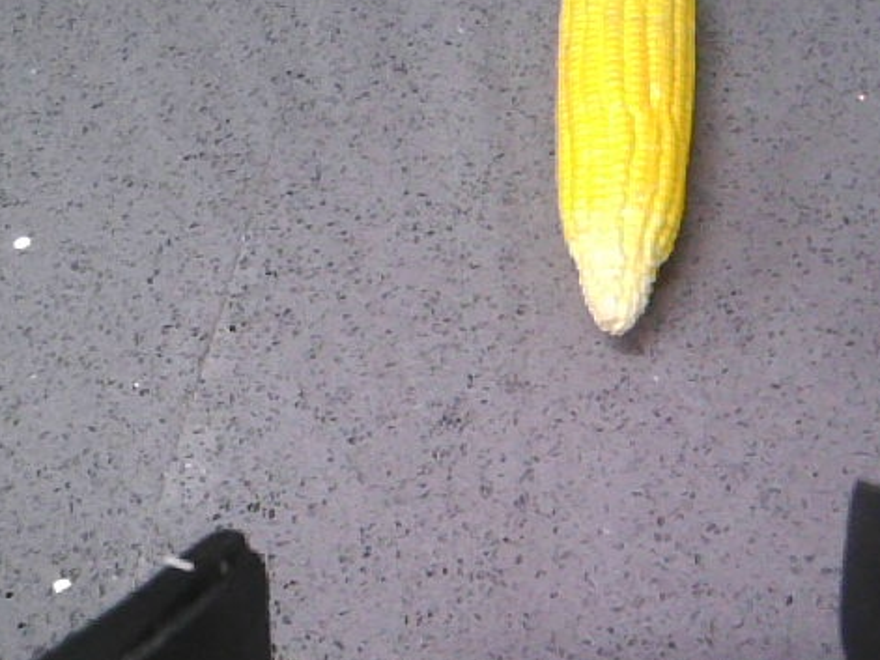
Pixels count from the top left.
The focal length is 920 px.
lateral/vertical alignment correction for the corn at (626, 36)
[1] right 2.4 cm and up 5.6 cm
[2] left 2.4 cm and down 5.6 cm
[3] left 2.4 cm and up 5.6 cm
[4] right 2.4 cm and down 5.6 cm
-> [1] right 2.4 cm and up 5.6 cm
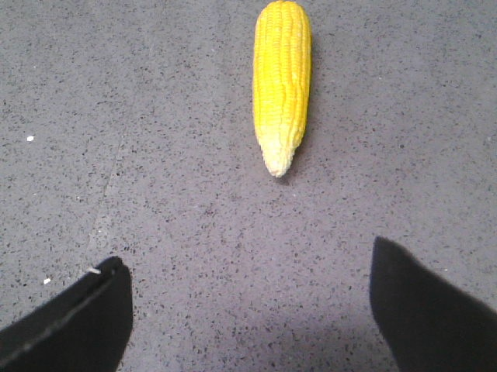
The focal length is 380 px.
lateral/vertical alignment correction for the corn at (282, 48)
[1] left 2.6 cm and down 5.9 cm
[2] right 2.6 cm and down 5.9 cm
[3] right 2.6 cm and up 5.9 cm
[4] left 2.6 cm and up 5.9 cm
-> [3] right 2.6 cm and up 5.9 cm
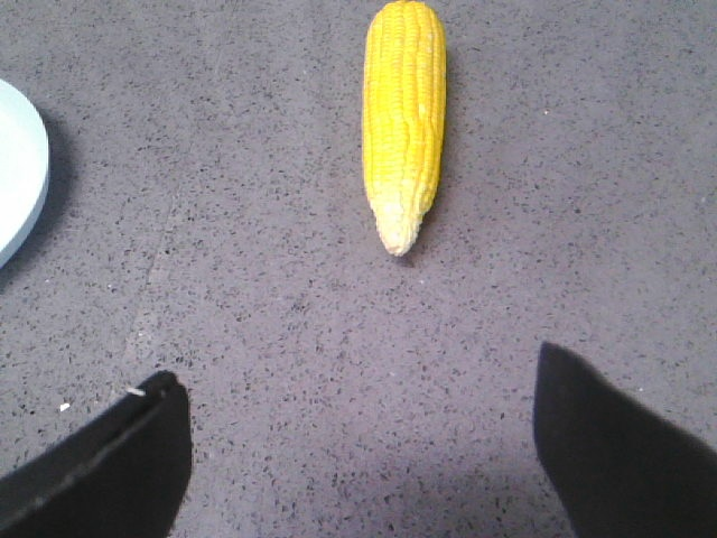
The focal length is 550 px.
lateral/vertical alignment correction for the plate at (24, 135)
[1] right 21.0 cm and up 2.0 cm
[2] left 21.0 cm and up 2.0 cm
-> [2] left 21.0 cm and up 2.0 cm
